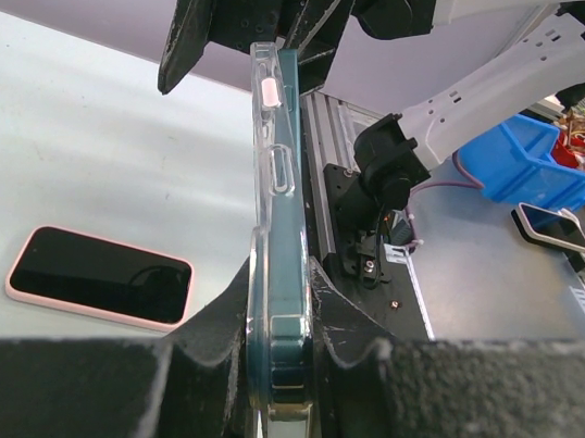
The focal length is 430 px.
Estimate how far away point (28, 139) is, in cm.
46.1
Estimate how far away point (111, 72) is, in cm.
59.9
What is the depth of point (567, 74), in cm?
40.8
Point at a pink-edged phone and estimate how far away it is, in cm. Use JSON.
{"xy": [64, 270], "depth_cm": 37.1}
